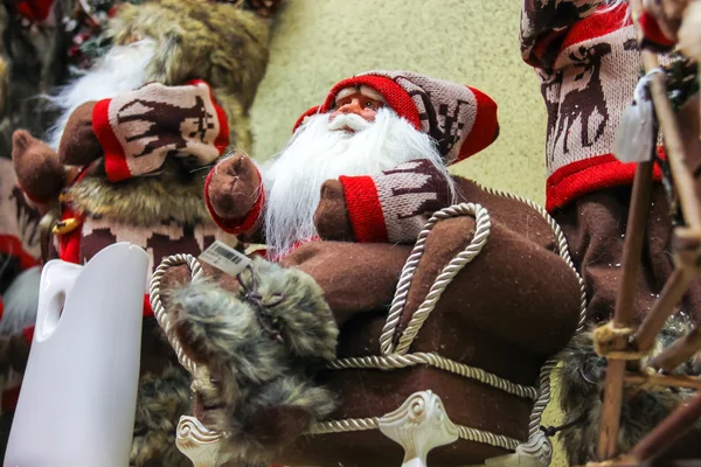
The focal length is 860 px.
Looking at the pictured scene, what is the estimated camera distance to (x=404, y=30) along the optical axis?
1.43 m

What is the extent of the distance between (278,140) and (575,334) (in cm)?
84

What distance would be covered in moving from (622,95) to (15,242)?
101 centimetres

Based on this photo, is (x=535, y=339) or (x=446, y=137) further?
(x=446, y=137)

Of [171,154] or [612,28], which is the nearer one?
[612,28]

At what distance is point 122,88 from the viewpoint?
1.29m

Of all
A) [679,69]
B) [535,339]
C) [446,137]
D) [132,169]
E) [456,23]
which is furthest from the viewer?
[456,23]

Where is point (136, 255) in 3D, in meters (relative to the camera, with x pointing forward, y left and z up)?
(0.99, 0.24, -0.02)

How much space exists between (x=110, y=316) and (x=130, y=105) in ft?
1.10

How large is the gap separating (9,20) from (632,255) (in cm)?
130

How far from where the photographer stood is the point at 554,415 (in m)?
1.14

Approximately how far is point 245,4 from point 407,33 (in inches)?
11.4

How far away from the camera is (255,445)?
0.70 m

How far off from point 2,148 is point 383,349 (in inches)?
39.3

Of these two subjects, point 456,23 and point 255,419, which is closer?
point 255,419

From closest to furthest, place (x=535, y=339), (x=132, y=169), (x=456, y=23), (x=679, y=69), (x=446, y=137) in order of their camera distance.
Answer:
(x=679, y=69) → (x=535, y=339) → (x=446, y=137) → (x=132, y=169) → (x=456, y=23)

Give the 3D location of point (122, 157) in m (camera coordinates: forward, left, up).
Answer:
(1.17, 0.31, 0.10)

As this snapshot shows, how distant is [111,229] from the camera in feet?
3.83

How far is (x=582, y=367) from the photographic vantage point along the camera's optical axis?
0.81 meters

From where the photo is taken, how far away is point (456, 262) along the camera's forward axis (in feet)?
2.42

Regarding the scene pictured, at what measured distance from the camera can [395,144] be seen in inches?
36.9

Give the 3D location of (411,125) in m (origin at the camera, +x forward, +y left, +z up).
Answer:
(0.96, -0.07, 0.12)

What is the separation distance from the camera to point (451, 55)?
4.49 ft
